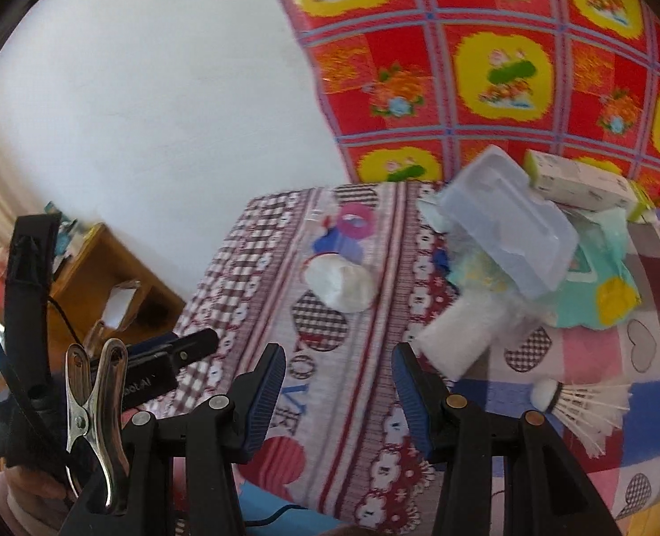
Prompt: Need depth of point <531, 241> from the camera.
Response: Approximately 183 mm.

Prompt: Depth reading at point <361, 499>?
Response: About 154 mm.

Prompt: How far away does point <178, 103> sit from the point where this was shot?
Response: Roughly 336 mm from the viewpoint.

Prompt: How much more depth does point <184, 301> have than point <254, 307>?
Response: It's 898 mm farther away.

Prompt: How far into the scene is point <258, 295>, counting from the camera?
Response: Roughly 319 mm.

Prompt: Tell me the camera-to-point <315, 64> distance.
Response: 250 mm.

